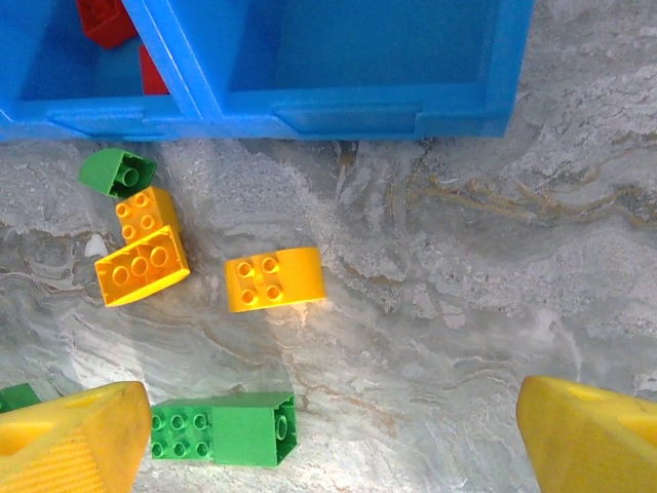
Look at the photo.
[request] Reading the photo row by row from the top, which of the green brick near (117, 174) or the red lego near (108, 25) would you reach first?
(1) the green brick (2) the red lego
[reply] (2) the red lego
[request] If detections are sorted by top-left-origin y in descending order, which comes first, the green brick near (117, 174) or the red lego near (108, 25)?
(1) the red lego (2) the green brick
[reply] (2) the green brick
